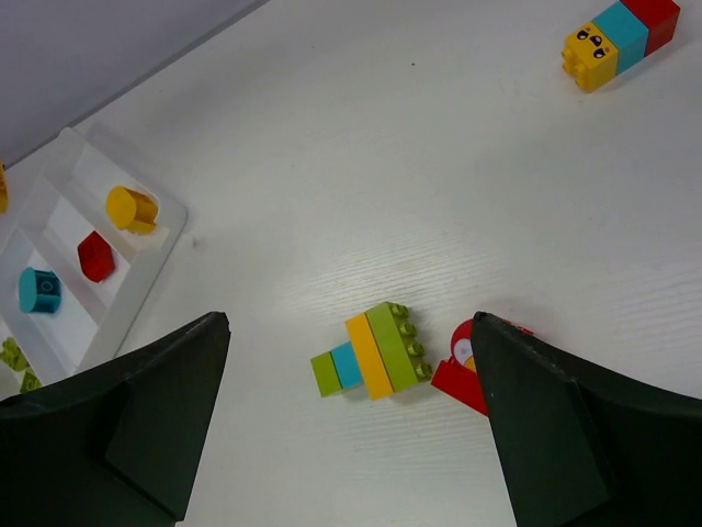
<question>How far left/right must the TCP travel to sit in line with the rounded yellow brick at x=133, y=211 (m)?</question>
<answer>My estimate is 0.240 m left.</answer>
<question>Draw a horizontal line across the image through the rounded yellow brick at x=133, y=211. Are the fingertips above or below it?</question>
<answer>In the image, the fingertips are below the rounded yellow brick at x=133, y=211.</answer>
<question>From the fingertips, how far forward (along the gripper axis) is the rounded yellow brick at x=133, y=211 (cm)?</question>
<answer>It's 27.3 cm.</answer>
